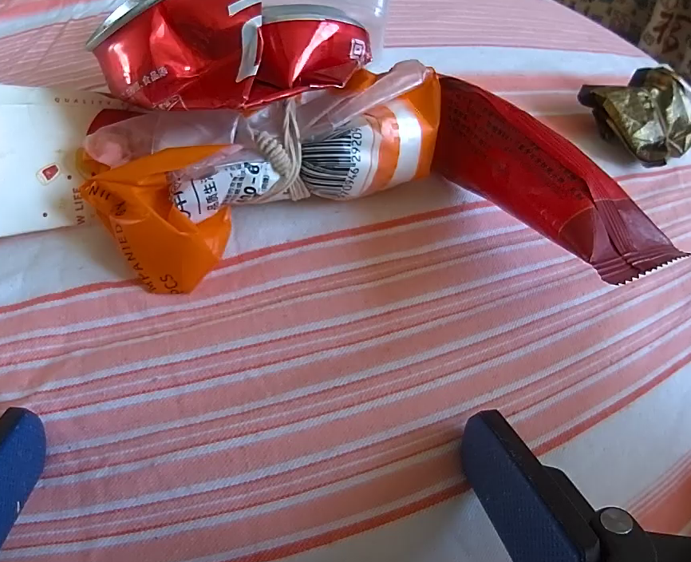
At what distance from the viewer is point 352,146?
12.1 cm

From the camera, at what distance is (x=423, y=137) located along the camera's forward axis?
129 millimetres

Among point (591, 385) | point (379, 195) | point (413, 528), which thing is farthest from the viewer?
point (379, 195)

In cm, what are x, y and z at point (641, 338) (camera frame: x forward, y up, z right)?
(14.1, -1.9, 9.9)

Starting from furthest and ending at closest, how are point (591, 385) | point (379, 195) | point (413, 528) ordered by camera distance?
point (379, 195)
point (591, 385)
point (413, 528)

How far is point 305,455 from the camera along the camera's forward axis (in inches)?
4.17

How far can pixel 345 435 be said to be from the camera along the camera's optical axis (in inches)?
4.34

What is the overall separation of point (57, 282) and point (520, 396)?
0.427 feet

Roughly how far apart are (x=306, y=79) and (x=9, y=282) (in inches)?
3.95

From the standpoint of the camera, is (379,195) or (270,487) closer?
(270,487)

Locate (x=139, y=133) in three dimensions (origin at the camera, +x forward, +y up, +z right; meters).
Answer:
(0.116, 0.039, -0.053)

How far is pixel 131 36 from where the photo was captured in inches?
4.06

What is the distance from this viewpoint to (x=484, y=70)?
22.3 cm

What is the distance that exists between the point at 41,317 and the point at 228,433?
0.060 metres

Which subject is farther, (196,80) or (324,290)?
(324,290)

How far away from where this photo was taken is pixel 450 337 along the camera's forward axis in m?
0.130

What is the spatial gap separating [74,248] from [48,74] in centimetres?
11.2

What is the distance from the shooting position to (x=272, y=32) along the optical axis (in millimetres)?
111

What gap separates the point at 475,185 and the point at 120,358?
104 millimetres

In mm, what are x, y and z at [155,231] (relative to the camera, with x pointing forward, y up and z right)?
(110, 12, -45)

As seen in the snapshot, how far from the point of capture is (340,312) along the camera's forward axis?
0.129m

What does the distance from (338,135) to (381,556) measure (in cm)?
9.9
